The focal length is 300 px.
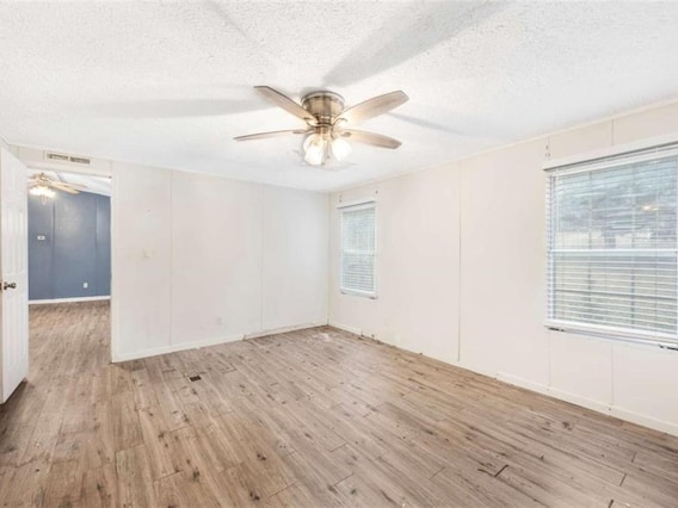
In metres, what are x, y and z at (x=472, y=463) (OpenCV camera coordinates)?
(0.83, 1.32, 1.96)

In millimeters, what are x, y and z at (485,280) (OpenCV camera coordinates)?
(1567, 289, 3362)

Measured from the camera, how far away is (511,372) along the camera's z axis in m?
3.16

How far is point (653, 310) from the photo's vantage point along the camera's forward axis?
94.3 inches

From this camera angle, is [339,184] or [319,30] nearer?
[319,30]

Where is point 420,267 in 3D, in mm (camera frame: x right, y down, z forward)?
(1051, 178, 4011)

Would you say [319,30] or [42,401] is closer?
[319,30]

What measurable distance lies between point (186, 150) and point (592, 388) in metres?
4.40

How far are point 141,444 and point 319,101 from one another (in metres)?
2.63

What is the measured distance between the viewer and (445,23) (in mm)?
1446

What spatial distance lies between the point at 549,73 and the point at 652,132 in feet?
3.95

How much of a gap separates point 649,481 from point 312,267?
14.1 feet

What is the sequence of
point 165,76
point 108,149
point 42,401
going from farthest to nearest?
point 108,149
point 42,401
point 165,76

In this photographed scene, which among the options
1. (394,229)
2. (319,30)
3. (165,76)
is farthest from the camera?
(394,229)

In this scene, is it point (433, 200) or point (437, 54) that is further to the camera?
point (433, 200)

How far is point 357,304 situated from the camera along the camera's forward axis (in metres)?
4.95

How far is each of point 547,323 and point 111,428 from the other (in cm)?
374

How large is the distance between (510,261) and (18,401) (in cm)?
471

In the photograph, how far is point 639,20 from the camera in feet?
4.86

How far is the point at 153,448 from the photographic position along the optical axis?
198cm

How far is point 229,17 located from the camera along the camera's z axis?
1.36 m

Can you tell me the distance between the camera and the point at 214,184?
425 centimetres

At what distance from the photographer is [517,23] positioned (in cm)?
147
